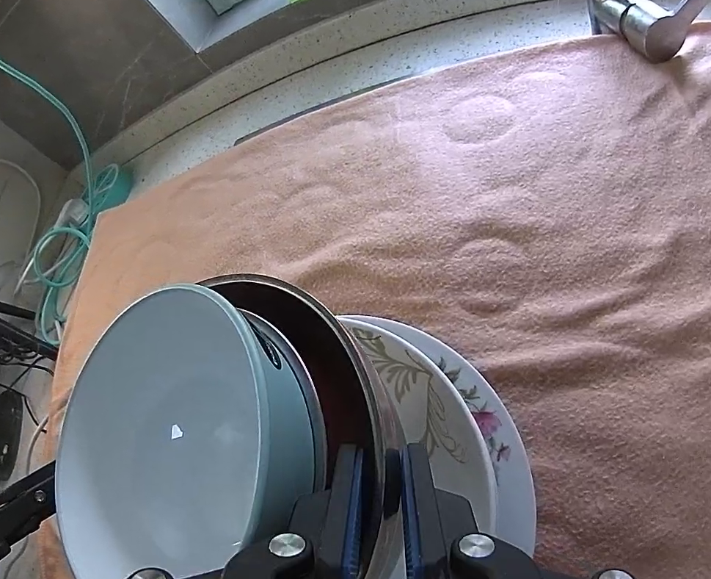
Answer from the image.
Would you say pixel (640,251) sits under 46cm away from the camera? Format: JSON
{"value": true}
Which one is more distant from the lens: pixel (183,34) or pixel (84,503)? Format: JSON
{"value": "pixel (183,34)"}
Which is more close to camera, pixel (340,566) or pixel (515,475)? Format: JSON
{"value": "pixel (340,566)"}
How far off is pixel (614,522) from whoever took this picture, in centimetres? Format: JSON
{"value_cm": 15.3}
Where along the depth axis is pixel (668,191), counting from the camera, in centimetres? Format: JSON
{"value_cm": 20.8}
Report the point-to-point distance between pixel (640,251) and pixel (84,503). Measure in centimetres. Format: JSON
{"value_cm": 27.7}
